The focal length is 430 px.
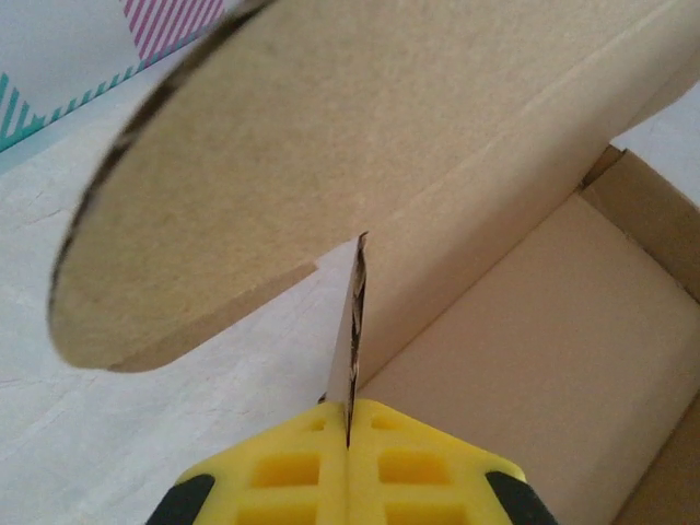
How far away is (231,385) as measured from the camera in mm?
254

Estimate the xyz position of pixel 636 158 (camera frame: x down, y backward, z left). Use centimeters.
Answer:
(-7.6, -30.6, -21.1)

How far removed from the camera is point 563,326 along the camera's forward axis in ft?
0.987

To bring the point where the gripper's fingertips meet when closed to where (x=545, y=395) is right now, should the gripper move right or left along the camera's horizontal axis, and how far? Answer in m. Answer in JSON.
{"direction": "right", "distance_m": 0.131}

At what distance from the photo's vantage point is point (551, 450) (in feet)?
0.875

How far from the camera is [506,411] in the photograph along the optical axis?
271mm

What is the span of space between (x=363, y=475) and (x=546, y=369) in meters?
0.264

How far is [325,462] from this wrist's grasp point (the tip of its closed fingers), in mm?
26

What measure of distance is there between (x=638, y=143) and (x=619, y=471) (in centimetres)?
28.7

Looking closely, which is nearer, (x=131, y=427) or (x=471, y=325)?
(x=131, y=427)

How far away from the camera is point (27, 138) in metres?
0.300

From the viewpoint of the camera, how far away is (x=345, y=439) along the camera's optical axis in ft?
0.240

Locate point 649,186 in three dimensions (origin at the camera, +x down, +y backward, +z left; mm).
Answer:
(-57, -310, -223)

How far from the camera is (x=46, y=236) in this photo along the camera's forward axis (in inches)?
10.47

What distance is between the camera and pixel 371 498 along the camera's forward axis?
57mm

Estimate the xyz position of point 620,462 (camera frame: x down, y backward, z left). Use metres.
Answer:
(0.127, -0.271, -0.177)

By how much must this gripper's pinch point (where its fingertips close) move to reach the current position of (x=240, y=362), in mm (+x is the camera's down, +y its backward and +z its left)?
(25, -167, 64)

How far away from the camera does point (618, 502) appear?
0.859ft

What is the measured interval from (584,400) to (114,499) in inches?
11.37

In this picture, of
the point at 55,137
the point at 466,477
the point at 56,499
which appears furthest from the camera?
the point at 55,137

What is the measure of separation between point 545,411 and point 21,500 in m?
0.301

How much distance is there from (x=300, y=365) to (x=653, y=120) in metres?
0.405

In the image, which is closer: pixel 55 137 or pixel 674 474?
pixel 674 474

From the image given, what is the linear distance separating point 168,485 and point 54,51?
28.1cm

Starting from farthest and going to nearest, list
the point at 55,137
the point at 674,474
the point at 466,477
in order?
the point at 55,137
the point at 674,474
the point at 466,477

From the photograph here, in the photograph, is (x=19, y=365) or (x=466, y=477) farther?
(x=19, y=365)

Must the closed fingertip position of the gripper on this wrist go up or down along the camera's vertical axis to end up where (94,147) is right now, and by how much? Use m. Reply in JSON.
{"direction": "up", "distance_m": 0.116}
